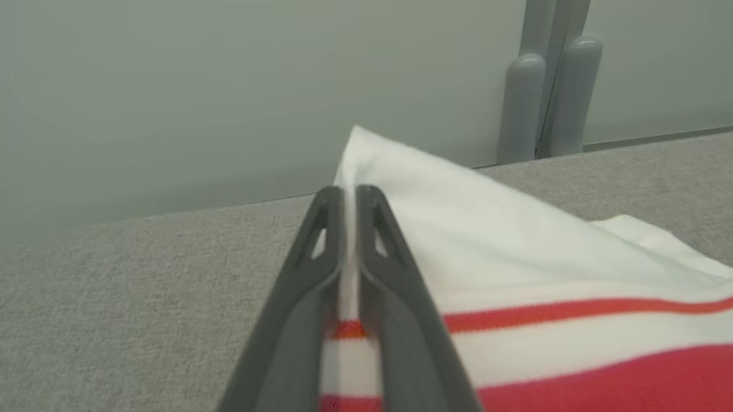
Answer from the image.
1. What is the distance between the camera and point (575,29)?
That's 457 millimetres.
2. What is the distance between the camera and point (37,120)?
That's 481 millimetres.
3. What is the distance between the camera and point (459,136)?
That's 546 millimetres.
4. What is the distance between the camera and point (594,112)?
That's 548 millimetres.
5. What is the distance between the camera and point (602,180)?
That's 203 millimetres.
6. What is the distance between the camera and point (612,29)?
That's 465 millimetres.
